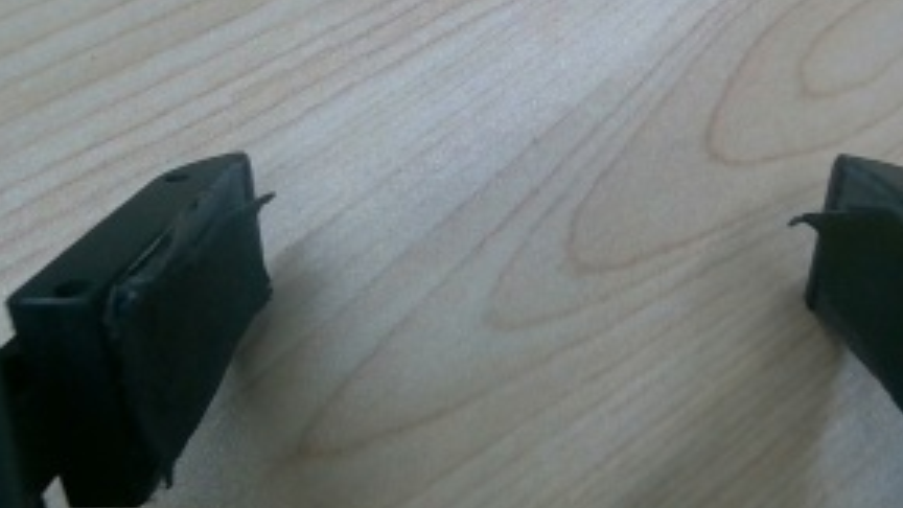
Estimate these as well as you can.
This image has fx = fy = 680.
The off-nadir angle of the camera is 16 degrees.
